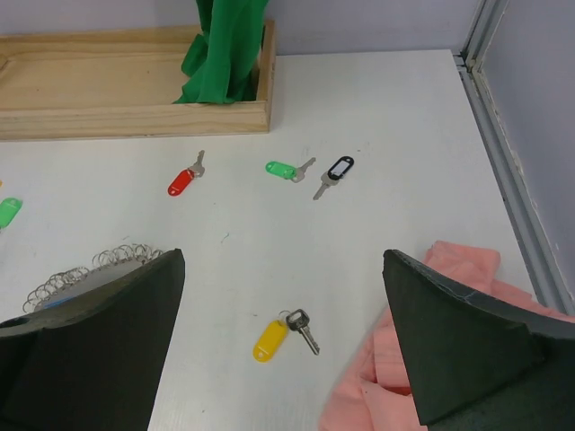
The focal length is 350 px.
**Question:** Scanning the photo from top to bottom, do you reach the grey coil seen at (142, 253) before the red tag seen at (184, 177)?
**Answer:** no

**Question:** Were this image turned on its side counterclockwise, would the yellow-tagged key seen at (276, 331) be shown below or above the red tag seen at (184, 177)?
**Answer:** above

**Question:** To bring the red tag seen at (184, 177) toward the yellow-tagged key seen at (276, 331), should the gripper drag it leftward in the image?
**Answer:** no

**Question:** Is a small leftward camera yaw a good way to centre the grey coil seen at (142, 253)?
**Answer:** yes

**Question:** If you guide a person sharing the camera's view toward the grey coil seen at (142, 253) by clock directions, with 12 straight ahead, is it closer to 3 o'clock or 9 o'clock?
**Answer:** 9 o'clock

